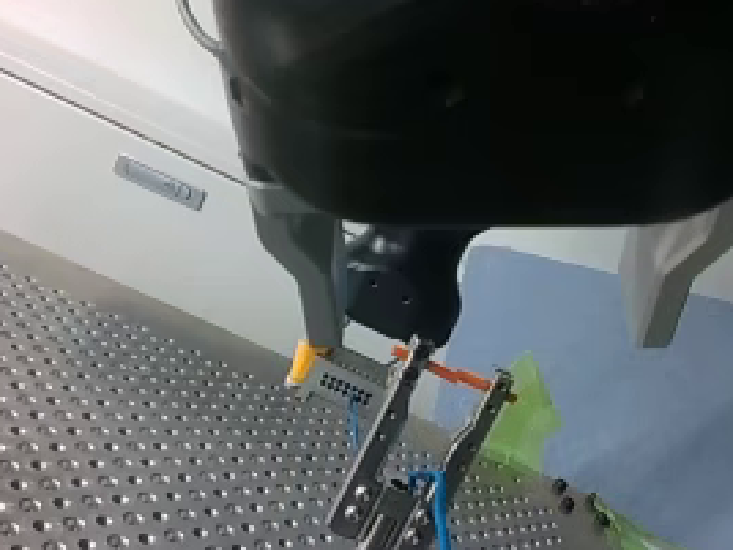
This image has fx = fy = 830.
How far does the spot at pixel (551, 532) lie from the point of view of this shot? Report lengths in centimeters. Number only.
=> 56.8
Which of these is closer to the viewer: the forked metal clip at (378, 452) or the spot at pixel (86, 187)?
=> forked metal clip at (378, 452)
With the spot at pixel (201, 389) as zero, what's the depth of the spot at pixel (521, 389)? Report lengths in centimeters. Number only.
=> 13.0
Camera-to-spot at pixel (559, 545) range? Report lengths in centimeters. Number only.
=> 55.2
